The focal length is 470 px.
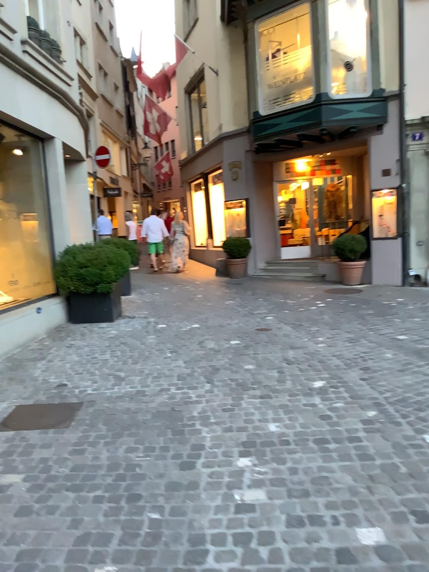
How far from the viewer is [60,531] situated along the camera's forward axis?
205 centimetres

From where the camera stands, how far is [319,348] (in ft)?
16.4

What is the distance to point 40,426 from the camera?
3.22 metres

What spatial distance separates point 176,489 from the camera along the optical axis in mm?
2396

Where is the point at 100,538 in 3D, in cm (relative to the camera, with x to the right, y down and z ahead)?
(-47, 108, 199)

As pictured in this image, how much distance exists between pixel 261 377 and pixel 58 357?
215 cm

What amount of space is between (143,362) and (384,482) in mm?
2798

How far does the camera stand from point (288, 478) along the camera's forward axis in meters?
2.45

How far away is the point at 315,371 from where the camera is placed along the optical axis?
424 centimetres

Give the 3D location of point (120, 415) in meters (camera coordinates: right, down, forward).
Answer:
(-0.66, 0.97, 3.37)

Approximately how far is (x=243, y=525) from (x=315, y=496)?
1.35ft

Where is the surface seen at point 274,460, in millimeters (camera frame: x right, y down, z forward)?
(342, 1007, 2648)

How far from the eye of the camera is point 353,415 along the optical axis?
10.5ft

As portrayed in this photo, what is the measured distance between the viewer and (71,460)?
2.73m

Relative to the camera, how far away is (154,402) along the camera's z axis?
360 cm

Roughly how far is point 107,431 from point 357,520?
170cm
